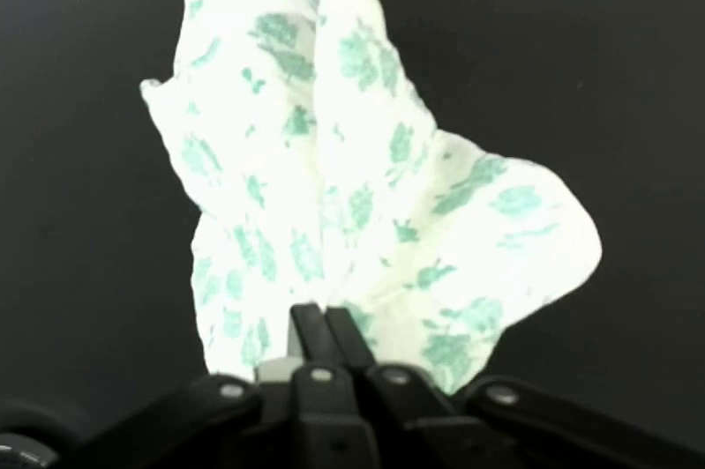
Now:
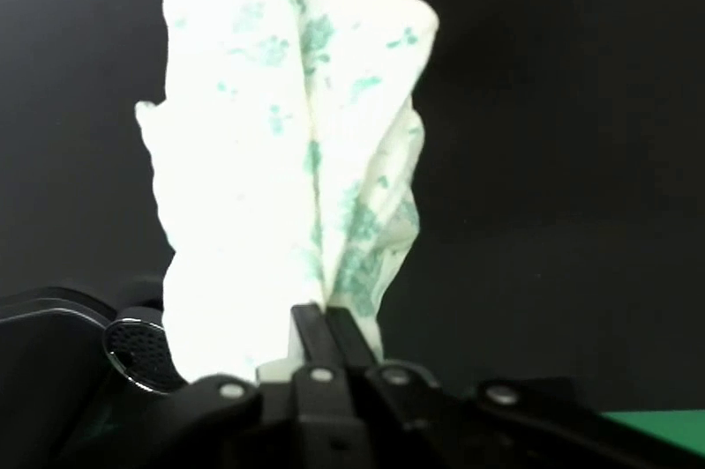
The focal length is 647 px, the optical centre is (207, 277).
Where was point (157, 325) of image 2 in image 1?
[30, 456]
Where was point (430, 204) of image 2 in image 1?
hidden
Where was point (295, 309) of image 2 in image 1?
moved
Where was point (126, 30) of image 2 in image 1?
[76, 201]
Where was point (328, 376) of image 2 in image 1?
on the gripper
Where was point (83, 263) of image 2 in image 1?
out of view
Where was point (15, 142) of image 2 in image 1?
out of view
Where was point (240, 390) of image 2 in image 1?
on the gripper
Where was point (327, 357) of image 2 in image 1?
on the gripper
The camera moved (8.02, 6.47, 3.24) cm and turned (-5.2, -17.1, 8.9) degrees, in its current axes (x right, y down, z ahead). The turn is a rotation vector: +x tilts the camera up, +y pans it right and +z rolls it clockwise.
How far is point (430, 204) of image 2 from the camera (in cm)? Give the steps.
Match in image 1: hidden, so can't triangulate
Depth ≈ 39.5 cm
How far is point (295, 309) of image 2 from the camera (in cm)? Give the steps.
Match in image 1: it moved, so can't triangulate
Depth ≈ 16.4 cm
